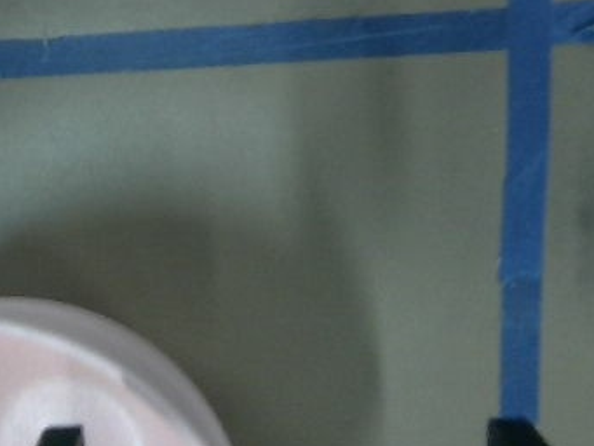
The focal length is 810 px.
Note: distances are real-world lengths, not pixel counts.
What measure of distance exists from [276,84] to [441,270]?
63 mm

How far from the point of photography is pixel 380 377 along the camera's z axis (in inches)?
8.59

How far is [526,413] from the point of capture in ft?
0.720

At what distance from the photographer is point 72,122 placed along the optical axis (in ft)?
0.665

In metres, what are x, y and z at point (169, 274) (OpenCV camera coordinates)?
(-0.034, 0.014, 0.213)

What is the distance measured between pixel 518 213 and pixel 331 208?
45mm

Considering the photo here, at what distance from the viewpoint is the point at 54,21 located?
0.196 m

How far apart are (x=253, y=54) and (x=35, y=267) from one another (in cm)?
8.2

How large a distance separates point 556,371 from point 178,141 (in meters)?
0.113

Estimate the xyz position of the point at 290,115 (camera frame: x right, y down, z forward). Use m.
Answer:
(-0.002, -0.027, 0.200)

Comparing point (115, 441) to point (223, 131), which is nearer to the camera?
point (223, 131)

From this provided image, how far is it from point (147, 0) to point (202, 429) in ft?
0.352

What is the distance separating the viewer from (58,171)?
20.6cm

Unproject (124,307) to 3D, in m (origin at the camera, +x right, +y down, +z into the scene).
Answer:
(-0.046, 0.023, 0.216)

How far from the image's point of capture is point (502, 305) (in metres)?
0.212

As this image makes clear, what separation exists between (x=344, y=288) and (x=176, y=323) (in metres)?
0.045

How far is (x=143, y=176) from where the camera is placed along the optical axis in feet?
0.675

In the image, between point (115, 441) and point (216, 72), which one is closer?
point (216, 72)

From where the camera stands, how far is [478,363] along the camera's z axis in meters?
0.216

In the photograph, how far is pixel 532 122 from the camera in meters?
0.199

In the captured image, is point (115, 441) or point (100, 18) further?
point (115, 441)
